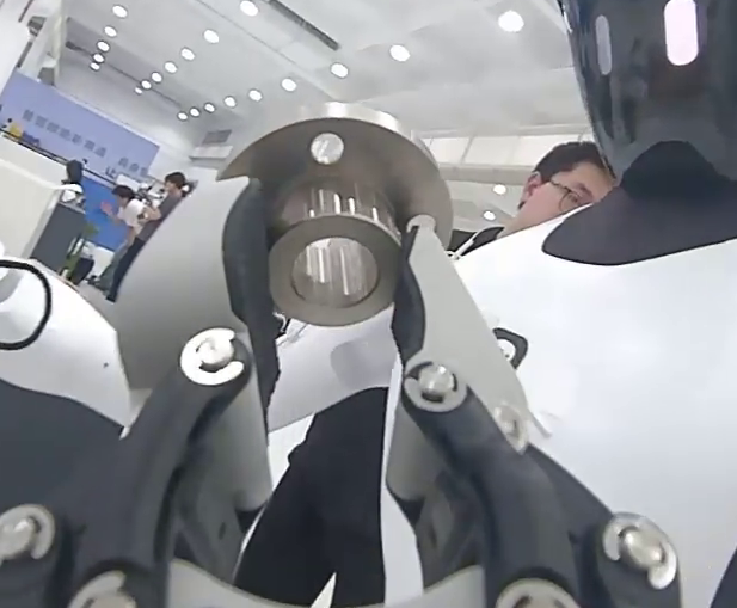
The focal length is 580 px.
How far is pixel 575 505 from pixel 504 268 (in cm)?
31.3

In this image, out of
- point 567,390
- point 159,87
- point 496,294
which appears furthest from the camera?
point 159,87

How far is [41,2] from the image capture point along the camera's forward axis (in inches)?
255.85

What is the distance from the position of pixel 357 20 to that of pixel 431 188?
285.80 inches

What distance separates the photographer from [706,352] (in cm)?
27.8

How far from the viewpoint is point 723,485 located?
251 mm

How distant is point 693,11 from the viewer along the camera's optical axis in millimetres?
308

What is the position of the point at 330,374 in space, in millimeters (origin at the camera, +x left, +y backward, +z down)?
(39, -591, 71)

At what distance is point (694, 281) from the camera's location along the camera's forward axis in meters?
0.308

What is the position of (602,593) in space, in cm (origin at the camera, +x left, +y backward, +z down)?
(-2.8, -7.3, 3.4)

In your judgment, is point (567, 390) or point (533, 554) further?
point (567, 390)

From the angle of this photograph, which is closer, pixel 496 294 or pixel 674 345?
pixel 674 345

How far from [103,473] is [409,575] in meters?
0.350

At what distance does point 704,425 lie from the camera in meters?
0.261

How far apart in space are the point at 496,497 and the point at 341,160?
0.270ft

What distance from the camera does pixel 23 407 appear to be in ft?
3.729

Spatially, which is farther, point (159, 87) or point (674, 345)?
point (159, 87)

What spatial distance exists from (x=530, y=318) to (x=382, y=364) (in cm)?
27.1

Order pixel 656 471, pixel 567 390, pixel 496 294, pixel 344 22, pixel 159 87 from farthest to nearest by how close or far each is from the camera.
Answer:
pixel 159 87
pixel 344 22
pixel 496 294
pixel 567 390
pixel 656 471

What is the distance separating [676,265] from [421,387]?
28.0 centimetres

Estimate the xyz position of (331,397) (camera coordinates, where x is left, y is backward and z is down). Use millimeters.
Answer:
(39, -610, 97)

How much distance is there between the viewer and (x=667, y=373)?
0.280 m

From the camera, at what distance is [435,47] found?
21.954 feet
